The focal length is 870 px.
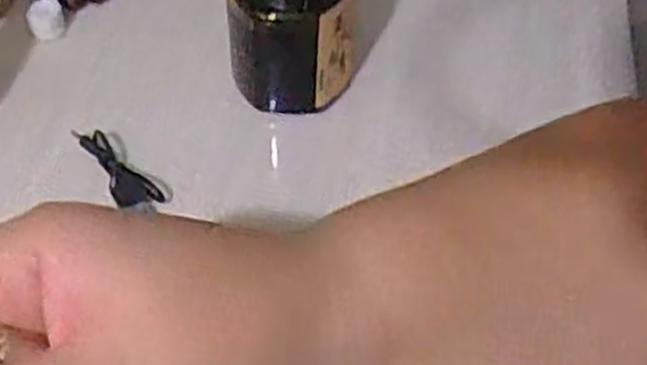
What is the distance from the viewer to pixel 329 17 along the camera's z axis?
0.424 metres

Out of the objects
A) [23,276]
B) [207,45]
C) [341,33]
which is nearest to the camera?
[23,276]

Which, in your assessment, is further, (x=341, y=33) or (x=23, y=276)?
(x=341, y=33)

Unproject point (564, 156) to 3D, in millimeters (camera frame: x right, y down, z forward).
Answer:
(87, -10, 334)

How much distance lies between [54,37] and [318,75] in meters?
0.173

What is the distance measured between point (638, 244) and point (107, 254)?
7.29 inches

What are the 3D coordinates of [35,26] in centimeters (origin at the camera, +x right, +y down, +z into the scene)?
(-17.3, -9.4, 50.7)

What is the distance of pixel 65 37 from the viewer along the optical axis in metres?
0.509

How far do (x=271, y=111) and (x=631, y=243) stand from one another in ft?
0.683

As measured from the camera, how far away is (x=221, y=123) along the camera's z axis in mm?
474

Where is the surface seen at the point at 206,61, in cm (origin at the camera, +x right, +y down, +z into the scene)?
(-7.0, -7.3, 52.0)

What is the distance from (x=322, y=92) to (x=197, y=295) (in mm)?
236

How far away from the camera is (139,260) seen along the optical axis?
0.788 ft

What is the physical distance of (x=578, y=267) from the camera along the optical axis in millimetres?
313

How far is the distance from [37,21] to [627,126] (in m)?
0.335

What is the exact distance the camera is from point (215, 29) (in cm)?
53.5

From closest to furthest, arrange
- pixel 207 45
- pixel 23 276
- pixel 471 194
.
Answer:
pixel 23 276
pixel 471 194
pixel 207 45

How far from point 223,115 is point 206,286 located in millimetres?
246

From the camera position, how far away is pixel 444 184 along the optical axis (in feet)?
1.049

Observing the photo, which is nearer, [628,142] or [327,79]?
[628,142]

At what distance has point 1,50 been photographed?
52.5cm

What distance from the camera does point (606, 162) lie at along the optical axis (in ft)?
1.081

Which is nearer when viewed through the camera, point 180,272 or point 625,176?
point 180,272
